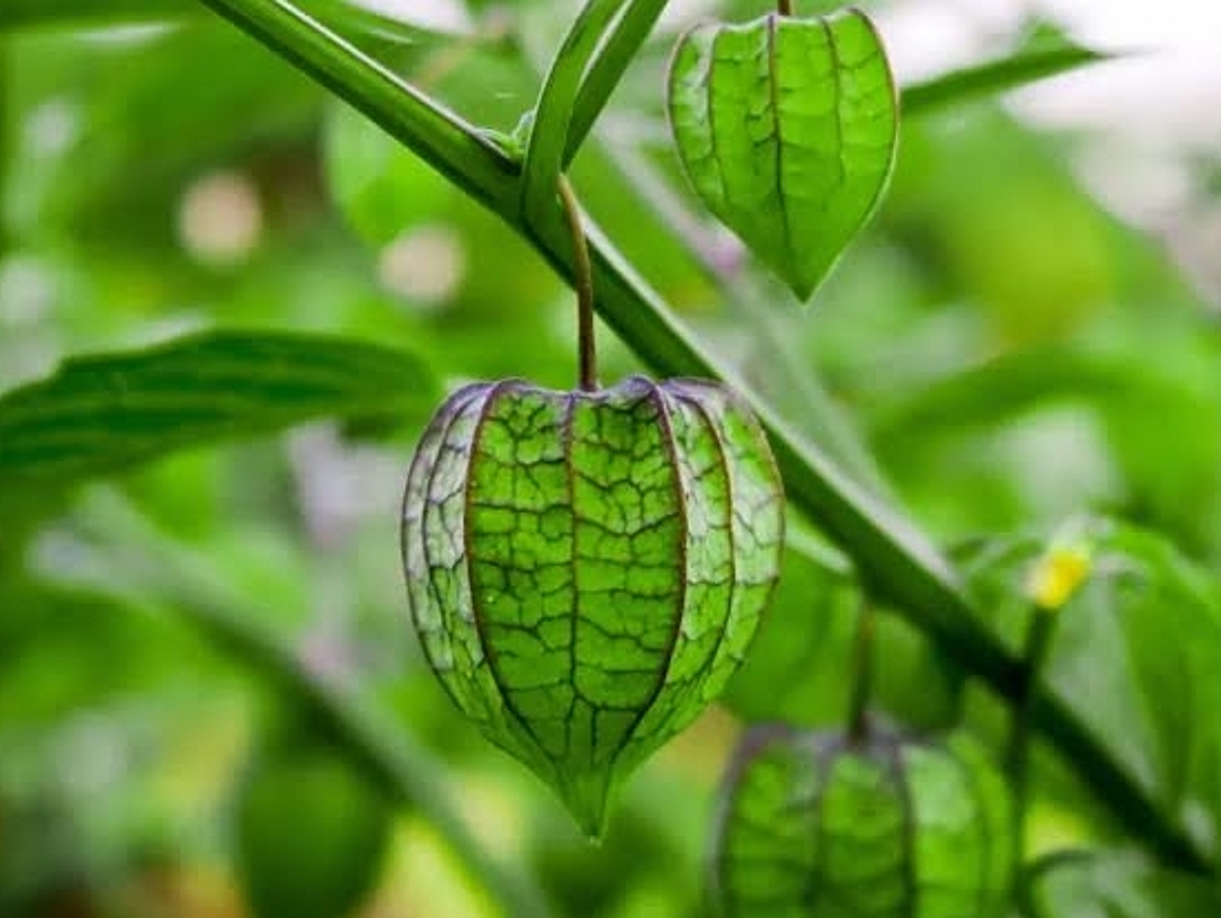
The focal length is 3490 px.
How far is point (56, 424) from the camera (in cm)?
29.8
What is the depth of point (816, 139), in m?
0.248
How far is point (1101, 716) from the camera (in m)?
0.321
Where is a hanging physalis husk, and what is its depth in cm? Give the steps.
Pixel: (591, 564)
Opposite edges: (546, 778), (636, 377)
Size in pixels = sqrt((636 - 546)**2 + (778 - 377)**2) = 411 px
Actual size ~ 2.9 cm
Distance = focal length * actual size / size in pixels = 3490 * 2.9 / 411 = 24.6 cm
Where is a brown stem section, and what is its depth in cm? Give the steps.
Pixel: (582, 288)
Opposite edges: (564, 177), (591, 391)
Size in pixels = sqrt((591 - 564)**2 + (391 - 177)**2) = 216 px
Actual size ~ 1.5 cm
Distance = focal length * actual size / size in pixels = 3490 * 1.5 / 216 = 24.2 cm
